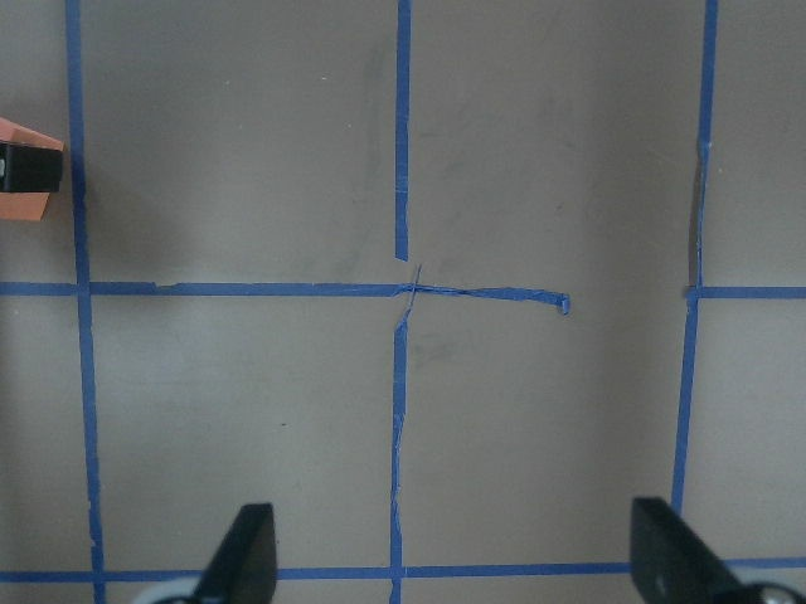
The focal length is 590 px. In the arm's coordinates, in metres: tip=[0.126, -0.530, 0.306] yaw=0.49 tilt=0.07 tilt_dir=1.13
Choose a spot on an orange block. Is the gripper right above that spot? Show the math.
Orange block: at (18, 206)
Spot straight below the gripper: (402, 355)
Offset right in the image ≈ -0.268 m
Offset up in the image ≈ 0.118 m
Image right, in the arm's axes = (cos(yaw), sin(yaw)) = (cos(0.49), sin(0.49)) = (0.882, 0.471)
Image up, in the arm's axes = (-sin(yaw), cos(yaw)) = (-0.471, 0.882)
Move = offset right * image right + offset up * image up = -0.268 * (0.882, 0.471) + 0.118 * (-0.471, 0.882) = (-0.292, -0.022) m
Target = tip + move = (0.126, -0.530) + (-0.292, -0.022) = (-0.166, -0.552) m
Distance to move = sqrt((-0.292)^2 + (-0.022)^2) = 0.293 m
Lined up (within 0.02 m)? 0.293 >= 0.02, so no
